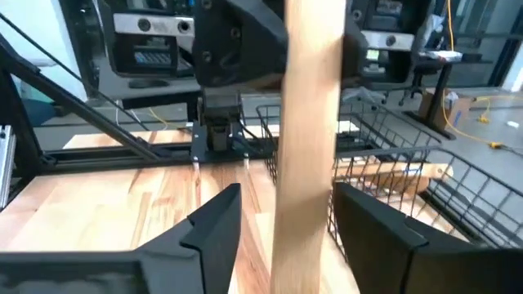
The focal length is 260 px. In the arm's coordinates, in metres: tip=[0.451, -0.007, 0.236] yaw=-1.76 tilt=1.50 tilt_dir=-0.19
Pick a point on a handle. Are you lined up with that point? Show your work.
Handle: pixel (308, 155)
Where the gripper would land if lowered straight down: (291, 191)
Error right in the image: about 0.005 m
Error up in the image: about -0.004 m
Image right, in the arm's axes = (cos(yaw), sin(yaw)) = (cos(-1.76), sin(-1.76)) = (-0.188, -0.982)
Image up, in the arm's axes = (-sin(yaw), cos(yaw)) = (0.982, -0.188)
Move = error right * image right + error up * image up = 0.005 * (-0.188, -0.982) + (-0.004) * (0.982, -0.188) = (-0.005, -0.004) m
New position = tip + move = (0.451, -0.007) + (-0.005, -0.004) = (0.446, -0.011) m
Length of the move = sqrt((-0.005)^2 + (-0.004)^2) = 0.006 m
Lined up (within 0.02 m)? 0.006 < 0.02, so yes
